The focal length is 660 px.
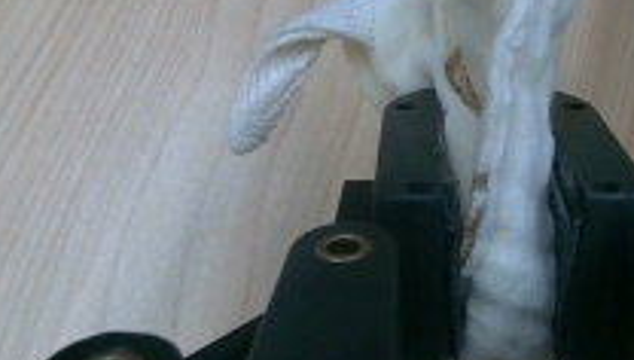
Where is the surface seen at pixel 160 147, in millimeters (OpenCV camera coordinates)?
(-38, -8, 175)

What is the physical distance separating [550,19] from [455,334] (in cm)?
4.7

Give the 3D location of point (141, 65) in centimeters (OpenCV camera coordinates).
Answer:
(-4.5, -3.1, 18.5)

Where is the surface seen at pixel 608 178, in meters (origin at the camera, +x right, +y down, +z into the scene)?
(0.037, 0.000, 0.080)

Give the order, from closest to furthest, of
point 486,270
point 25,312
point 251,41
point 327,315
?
point 327,315, point 486,270, point 25,312, point 251,41

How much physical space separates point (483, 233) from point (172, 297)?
0.09 meters

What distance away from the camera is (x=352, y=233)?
0.260 ft

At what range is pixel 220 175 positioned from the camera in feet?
0.56

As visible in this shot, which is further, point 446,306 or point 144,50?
point 144,50

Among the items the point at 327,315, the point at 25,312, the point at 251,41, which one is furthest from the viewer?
the point at 251,41

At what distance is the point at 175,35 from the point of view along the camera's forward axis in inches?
7.39

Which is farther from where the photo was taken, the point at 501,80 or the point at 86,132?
the point at 86,132

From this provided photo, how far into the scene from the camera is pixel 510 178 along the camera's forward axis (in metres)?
0.09

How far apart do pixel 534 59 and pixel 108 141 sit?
0.12 m

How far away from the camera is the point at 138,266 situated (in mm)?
164

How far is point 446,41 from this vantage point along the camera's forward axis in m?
0.11

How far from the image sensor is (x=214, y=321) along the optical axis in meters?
0.16

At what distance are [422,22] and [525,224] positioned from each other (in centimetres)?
4.4

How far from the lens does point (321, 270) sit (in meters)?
0.07

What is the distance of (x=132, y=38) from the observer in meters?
0.19

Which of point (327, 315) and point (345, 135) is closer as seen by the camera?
point (327, 315)

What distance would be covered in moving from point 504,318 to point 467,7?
47 millimetres

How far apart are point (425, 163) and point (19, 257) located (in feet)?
0.38
